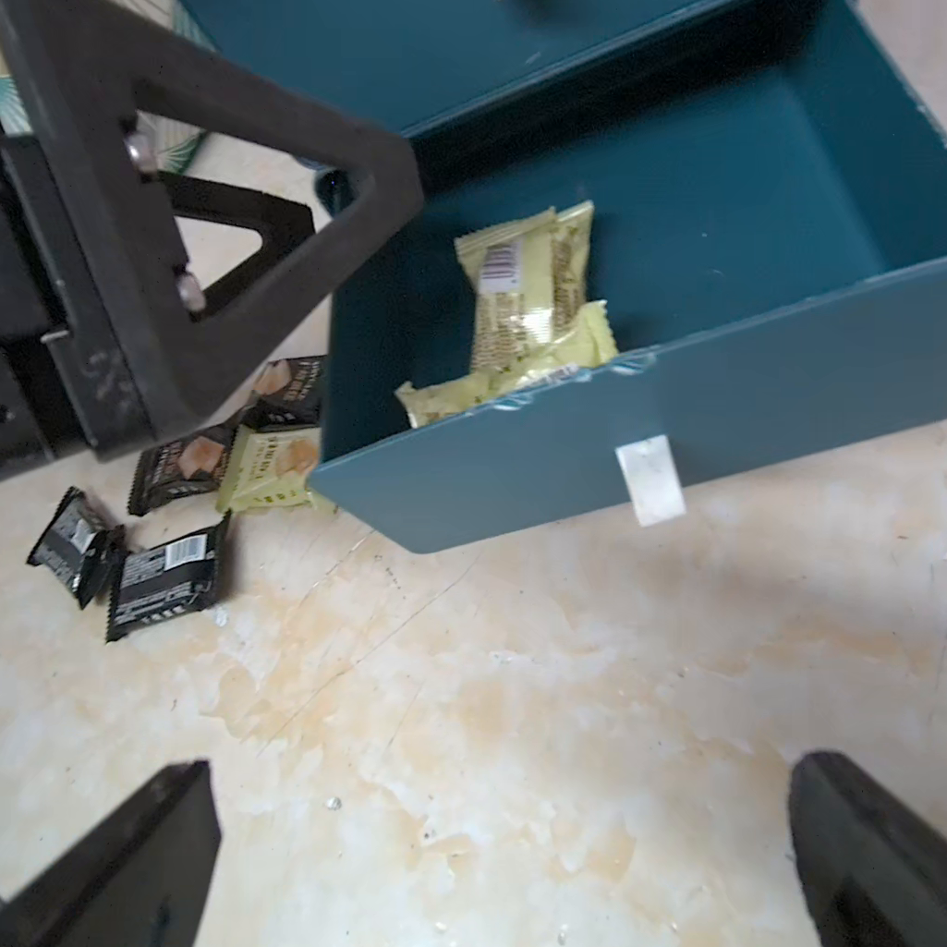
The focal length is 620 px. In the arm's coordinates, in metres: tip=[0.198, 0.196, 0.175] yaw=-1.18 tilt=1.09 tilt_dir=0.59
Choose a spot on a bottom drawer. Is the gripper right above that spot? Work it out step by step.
Bottom drawer: pixel (709, 410)
Where the gripper would land: (664, 866)
Error right in the image ≈ 0.044 m
Error up in the image ≈ 0.096 m
Image right, in the arm's axes = (cos(yaw), sin(yaw)) = (cos(-1.18), sin(-1.18)) = (0.381, -0.925)
Image up, in the arm's axes = (-sin(yaw), cos(yaw)) = (0.925, 0.381)
Move = error right * image right + error up * image up = 0.044 * (0.381, -0.925) + 0.096 * (0.925, 0.381) = (0.106, -0.004) m
New position = tip + move = (0.198, 0.196) + (0.106, -0.004) = (0.304, 0.192) m
Length of the move = sqrt(0.106^2 + (-0.004)^2) = 0.106 m
Lined up (within 0.02 m)? 0.106 >= 0.02, so no
